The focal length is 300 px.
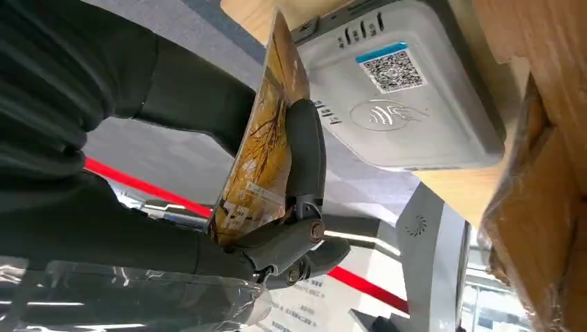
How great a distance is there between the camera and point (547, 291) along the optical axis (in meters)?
0.102

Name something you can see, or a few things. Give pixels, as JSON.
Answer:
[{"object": "reader", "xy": [408, 82]}, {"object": "card", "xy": [262, 149]}]
